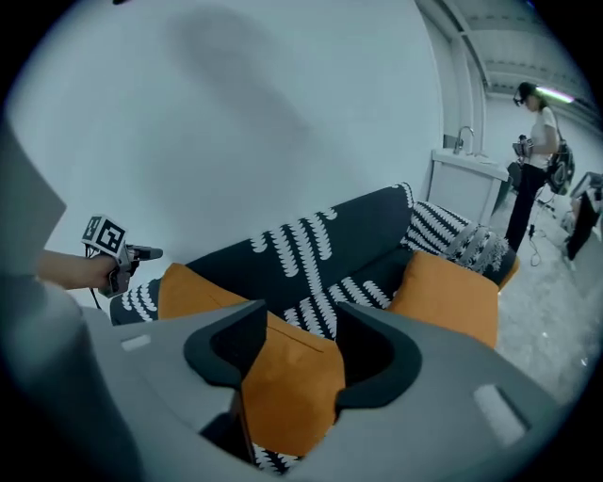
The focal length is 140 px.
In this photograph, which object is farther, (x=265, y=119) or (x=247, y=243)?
(x=247, y=243)

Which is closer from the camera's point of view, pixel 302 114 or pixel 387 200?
pixel 302 114

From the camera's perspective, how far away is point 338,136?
42.9cm

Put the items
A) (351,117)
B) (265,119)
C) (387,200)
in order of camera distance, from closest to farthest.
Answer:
(265,119) < (351,117) < (387,200)

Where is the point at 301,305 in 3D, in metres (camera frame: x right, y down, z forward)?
(0.001, 0.269, 0.542)

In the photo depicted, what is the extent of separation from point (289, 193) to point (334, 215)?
0.17 m

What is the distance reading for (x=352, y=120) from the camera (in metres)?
0.42

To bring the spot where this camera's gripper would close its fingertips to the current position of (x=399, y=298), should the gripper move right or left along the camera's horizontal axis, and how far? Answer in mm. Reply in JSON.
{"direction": "right", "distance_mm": 297}

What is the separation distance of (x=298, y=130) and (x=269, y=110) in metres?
0.10

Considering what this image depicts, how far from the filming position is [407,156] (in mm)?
595

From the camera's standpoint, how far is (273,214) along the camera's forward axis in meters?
0.47

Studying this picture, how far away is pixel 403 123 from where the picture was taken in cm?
49.4

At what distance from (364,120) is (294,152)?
320mm

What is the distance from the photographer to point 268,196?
17.18 inches

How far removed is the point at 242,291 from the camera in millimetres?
439

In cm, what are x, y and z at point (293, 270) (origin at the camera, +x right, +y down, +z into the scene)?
(-2.8, 10.9, 47.6)

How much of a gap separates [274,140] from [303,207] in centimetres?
23.9

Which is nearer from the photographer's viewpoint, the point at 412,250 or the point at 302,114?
the point at 302,114

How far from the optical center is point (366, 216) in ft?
1.77

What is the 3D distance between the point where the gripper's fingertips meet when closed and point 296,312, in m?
0.48

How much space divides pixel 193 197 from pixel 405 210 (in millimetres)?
868

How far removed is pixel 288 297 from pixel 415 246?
69.2 cm

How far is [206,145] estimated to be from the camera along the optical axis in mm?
302

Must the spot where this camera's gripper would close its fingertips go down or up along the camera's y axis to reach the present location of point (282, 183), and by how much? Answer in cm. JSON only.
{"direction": "up", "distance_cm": 23.0}

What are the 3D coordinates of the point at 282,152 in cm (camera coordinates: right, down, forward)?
(-5.9, -25.9, 39.2)

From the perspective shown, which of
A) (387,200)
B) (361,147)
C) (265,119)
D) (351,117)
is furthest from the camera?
(387,200)

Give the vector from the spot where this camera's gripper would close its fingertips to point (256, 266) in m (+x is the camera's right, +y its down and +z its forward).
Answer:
(-0.135, 0.037, 0.331)
